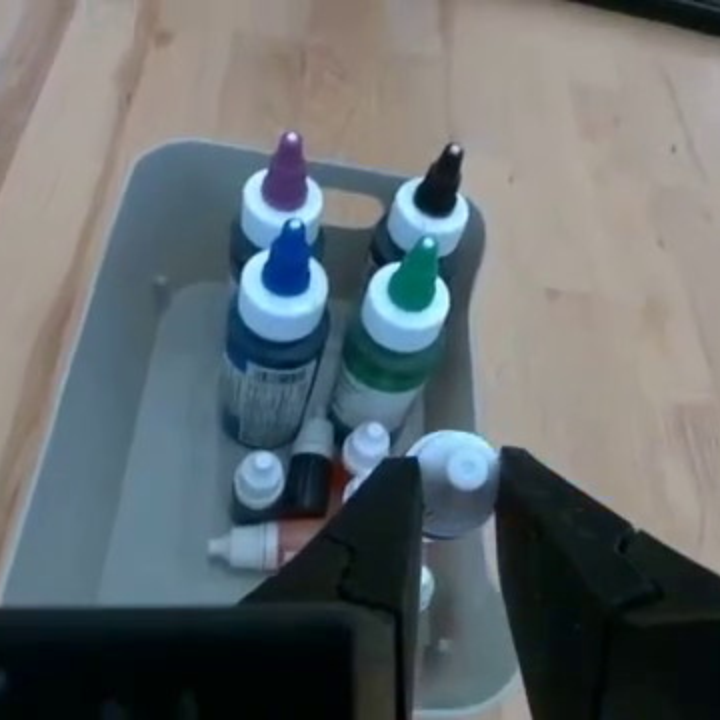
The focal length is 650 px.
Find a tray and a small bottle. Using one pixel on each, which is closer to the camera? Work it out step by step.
Tray: pixel (125, 503), depth ≈ 25.0 cm
Small bottle: pixel (281, 191), depth ≈ 21.1 cm
Compare the depths: 21.1 < 25.0
Closer: small bottle
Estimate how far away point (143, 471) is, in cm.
25.8
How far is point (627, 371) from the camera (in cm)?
34.3
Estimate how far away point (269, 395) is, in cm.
23.2
